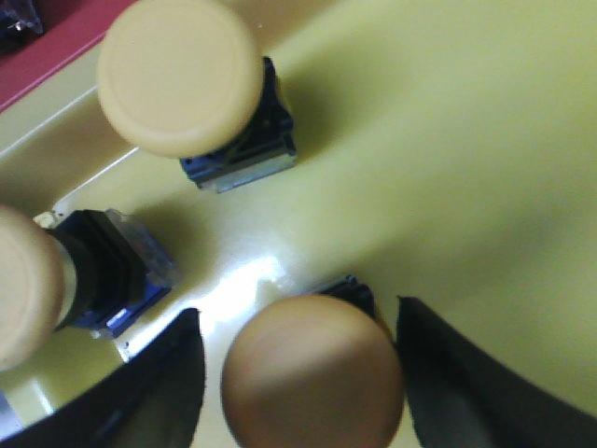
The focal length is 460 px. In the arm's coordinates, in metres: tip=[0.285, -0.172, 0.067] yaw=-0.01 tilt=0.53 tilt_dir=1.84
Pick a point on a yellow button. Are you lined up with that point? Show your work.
Yellow button: at (181, 65)
Spot straight below the gripper: (304, 338)
Offset right in the image ≈ -0.024 m
Offset up in the image ≈ 0.065 m
Image right, in the arm's axes = (cos(yaw), sin(yaw)) = (cos(-0.01), sin(-0.01)) = (1.000, -0.010)
Image up, in the arm's axes = (-sin(yaw), cos(yaw)) = (0.010, 1.000)
Move = offset right · image right + offset up · image up = -0.024 · (1.000, -0.010) + 0.065 · (0.010, 1.000) = (-0.023, 0.065) m
New position = tip + move = (0.285, -0.172) + (-0.023, 0.065) = (0.262, -0.107) m
Length of the move = √((-0.023)² + 0.065²) = 0.069 m
Lined up (within 0.02 m)? 0.069 ≥ 0.02, so no
